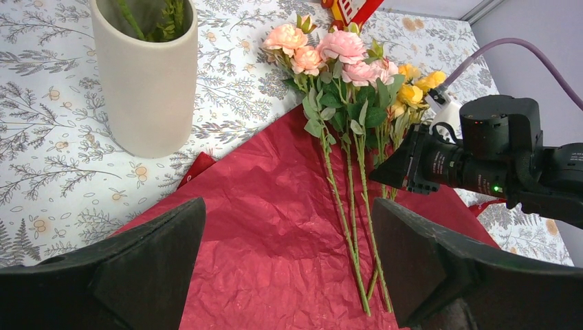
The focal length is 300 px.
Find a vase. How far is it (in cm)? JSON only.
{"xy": [146, 69], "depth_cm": 22.5}
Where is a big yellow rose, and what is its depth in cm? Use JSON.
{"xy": [410, 92], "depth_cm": 54.4}
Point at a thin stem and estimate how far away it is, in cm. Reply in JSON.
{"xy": [126, 13], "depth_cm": 22.9}
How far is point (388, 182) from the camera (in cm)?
47.3
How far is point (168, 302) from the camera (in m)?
0.105
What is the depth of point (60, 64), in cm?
37.9
